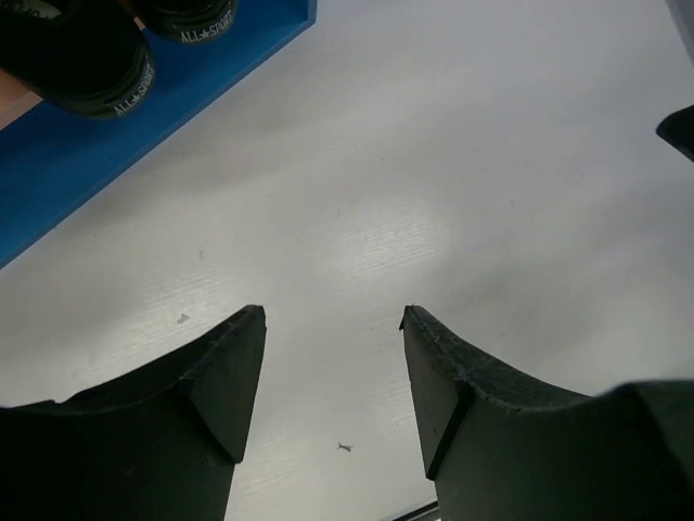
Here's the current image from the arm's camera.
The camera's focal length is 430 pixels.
distance camera to the shoe shelf @ [131, 130] = 38.6 centimetres
deeper of point [638, 465] and point [271, 253] = point [271, 253]
point [165, 327] depth (from camera) = 37.4 centimetres
camera depth of point [306, 149] = 41.6 centimetres
